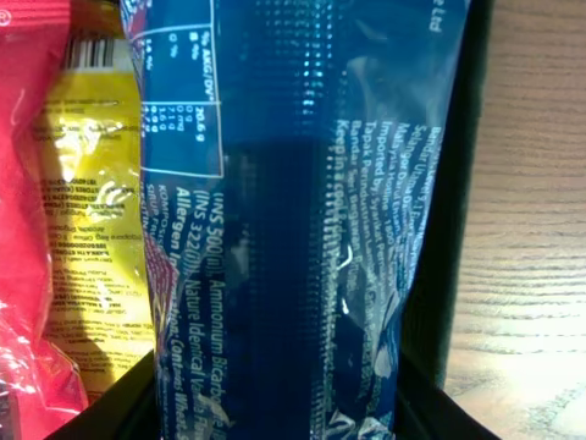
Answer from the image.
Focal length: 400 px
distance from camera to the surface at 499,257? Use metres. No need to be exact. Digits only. 0.18
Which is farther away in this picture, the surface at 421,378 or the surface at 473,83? surface at 473,83
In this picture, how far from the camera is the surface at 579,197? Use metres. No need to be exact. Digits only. 0.18
